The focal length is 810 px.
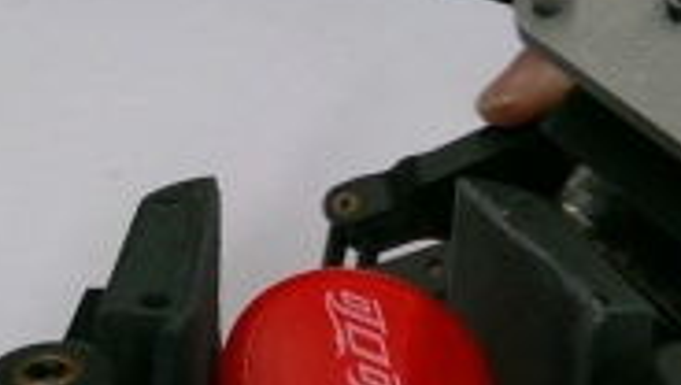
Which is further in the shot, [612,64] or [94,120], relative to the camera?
[94,120]

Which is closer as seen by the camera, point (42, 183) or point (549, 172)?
point (549, 172)

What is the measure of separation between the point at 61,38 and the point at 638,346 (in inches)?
14.66

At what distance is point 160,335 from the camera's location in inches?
2.97

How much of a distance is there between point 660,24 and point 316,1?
0.371 metres

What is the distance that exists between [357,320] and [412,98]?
0.342m

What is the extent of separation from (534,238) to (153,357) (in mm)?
44

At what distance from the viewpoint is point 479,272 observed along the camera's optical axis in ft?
0.334

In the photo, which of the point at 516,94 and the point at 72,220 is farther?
the point at 72,220

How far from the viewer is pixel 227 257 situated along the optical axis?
0.332 metres

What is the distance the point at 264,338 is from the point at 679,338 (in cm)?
8.4

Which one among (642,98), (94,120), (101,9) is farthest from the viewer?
(101,9)

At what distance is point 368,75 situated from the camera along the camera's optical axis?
429 millimetres

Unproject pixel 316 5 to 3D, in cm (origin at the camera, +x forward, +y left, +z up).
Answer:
(46.1, 1.4, 10.5)

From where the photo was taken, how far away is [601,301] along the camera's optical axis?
0.080 meters

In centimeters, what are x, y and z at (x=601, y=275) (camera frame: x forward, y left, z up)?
(8.4, -2.7, -0.9)

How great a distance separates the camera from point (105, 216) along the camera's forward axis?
13.06 inches

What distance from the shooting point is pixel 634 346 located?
7.9cm

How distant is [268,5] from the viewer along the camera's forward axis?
1.483 feet

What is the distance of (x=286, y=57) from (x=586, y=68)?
0.330 m

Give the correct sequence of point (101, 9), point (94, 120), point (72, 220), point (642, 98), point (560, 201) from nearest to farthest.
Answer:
point (642, 98) < point (560, 201) < point (72, 220) < point (94, 120) < point (101, 9)

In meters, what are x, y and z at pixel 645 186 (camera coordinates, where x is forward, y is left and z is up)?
(0.121, -0.044, 0.001)

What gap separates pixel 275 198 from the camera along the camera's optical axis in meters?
0.359
